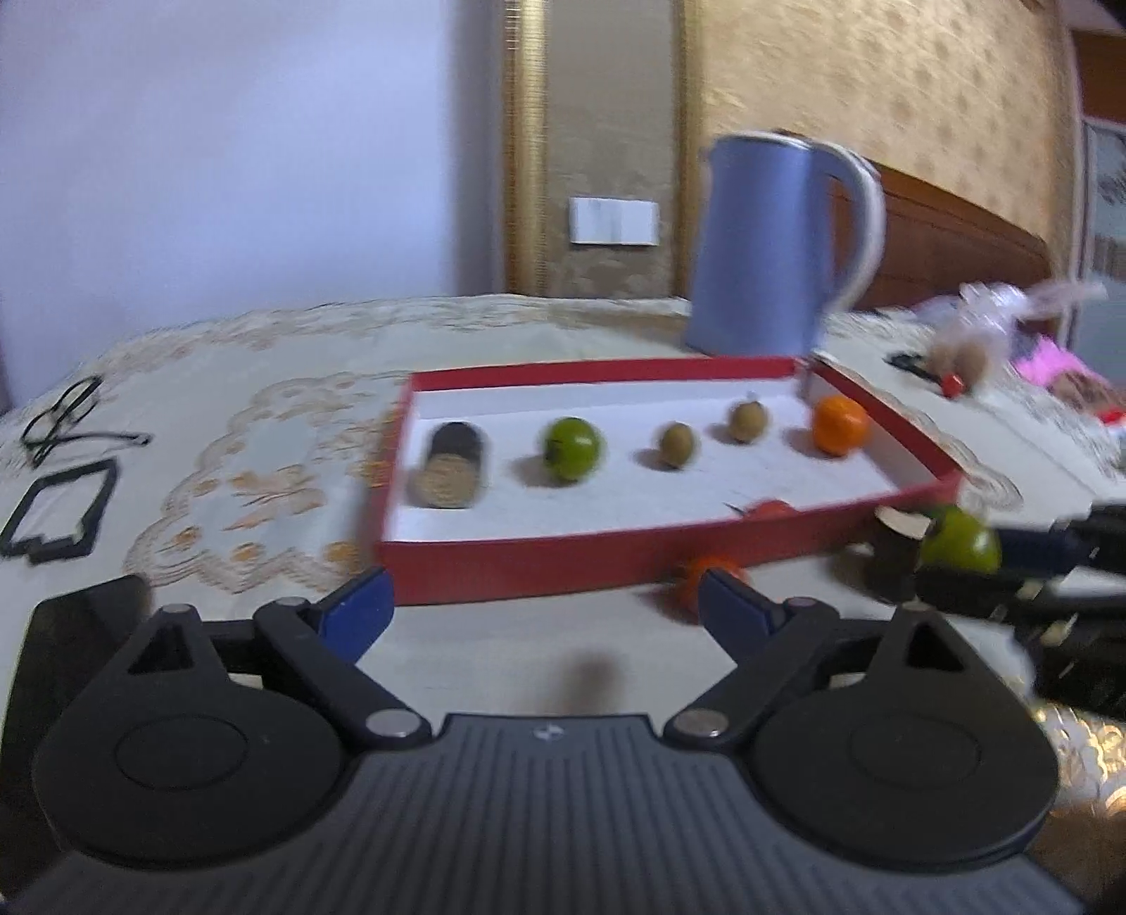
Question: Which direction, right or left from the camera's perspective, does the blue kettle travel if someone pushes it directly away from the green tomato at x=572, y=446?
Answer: Right

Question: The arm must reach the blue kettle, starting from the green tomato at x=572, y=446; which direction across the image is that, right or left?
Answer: Right

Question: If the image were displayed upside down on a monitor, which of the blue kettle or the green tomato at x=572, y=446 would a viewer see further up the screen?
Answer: The green tomato

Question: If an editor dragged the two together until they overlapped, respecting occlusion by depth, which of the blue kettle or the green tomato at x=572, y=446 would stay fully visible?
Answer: The green tomato

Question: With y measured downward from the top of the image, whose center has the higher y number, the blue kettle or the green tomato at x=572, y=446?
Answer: The green tomato

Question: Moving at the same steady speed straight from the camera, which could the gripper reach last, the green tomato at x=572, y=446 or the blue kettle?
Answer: The blue kettle

